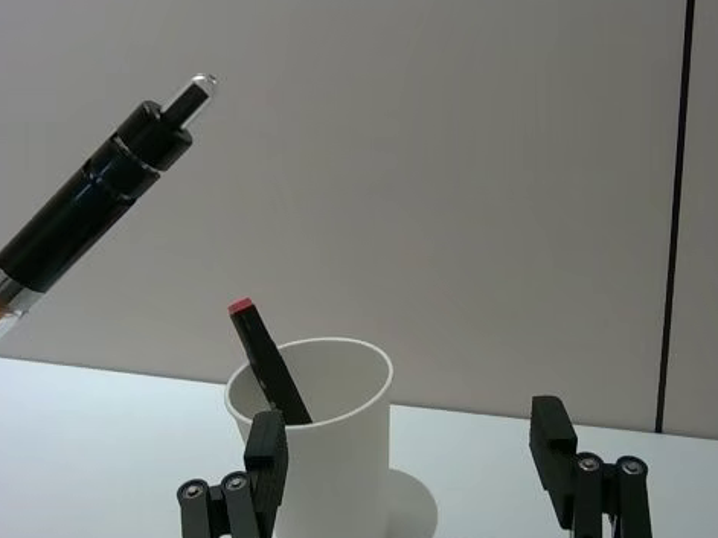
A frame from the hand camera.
Q1. Distance of the spot at (258, 470) relative to the spot at (76, 454)? Give it in centimetres.
A1. 38.6 cm

Q2. Between the spot at (302, 457) and the spot at (32, 265), what's the distance? Give it in centimetres.
A2. 14.7 cm

Q3. Estimate depth: the spot at (258, 470). Give it in centimetres.
A3. 15.4 cm

Q4. What's the distance to the spot at (76, 454) from the camera position? Give it in centimetres.
A4. 47.6 cm

